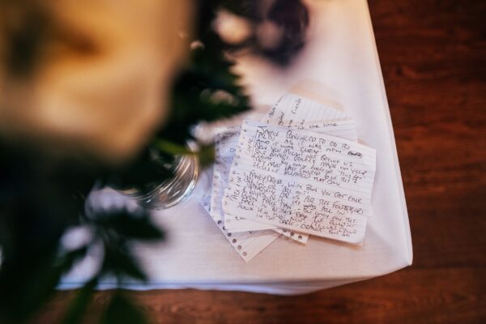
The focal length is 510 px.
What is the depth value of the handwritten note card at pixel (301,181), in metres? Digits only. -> 0.392
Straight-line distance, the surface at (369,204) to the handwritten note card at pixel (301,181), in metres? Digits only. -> 0.055
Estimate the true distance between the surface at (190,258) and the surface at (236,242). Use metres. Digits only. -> 0.036
